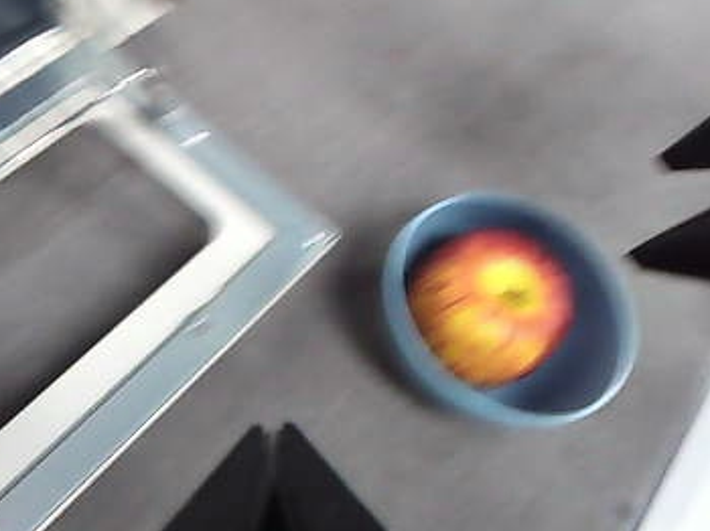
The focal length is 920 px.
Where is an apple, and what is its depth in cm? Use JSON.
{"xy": [491, 302], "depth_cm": 42.6}
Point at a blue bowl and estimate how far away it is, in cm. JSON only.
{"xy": [577, 380], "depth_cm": 44.6}
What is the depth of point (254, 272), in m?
0.430
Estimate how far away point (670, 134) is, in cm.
60.4
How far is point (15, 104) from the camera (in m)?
0.444
